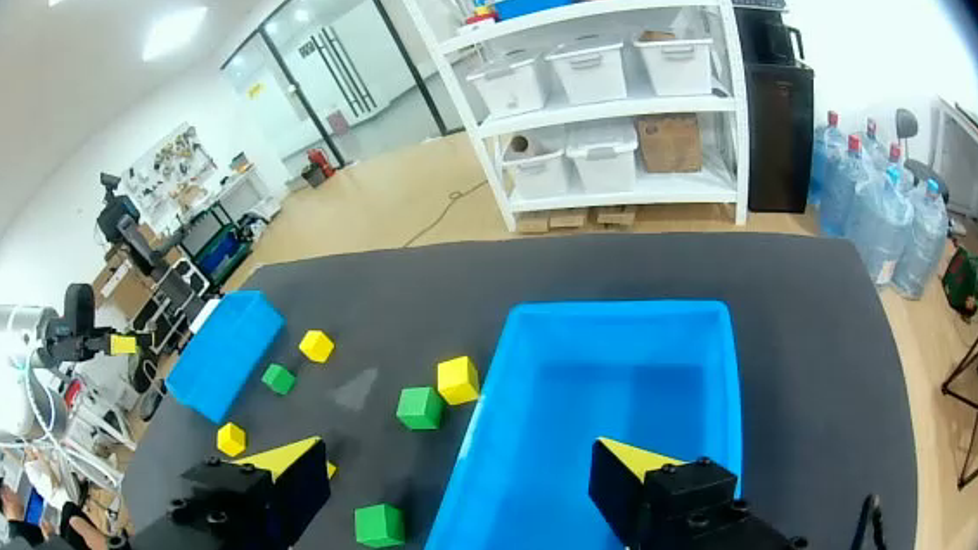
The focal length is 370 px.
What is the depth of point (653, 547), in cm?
6.3
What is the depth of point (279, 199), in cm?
455.3
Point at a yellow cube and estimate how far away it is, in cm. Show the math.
Position in the image: (457, 379)
Endpoints: (458, 358), (458, 403)
Size in the image = 403 - 358 = 45 px
Physical size: about 4.2 cm
Depth = focal length * physical size / size in the image = 370 * 4.2 / 45 = 34.5 cm
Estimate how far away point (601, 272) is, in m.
0.383
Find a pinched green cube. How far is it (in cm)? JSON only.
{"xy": [277, 379], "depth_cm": 44.0}
